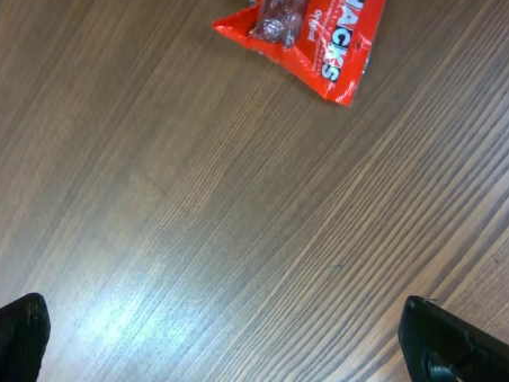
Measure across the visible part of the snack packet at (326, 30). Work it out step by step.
Physical size ≈ 12.3 cm
Edges: (251, 6), (370, 45)
Apparent size = √((370 - 251)² + (45 - 6)²) = 125 px
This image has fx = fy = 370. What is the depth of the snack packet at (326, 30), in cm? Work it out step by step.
Depth = focal length · physical size / apparent size = 370 · 12.3 / 125 = 36.4 cm
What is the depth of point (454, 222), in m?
0.362
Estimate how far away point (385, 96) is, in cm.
37.1
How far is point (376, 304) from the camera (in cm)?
38.6
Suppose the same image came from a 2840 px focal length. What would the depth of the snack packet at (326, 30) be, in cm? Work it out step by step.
Depth = focal length · physical size / apparent size = 2840 · 12.3 / 125 = 279.5 cm
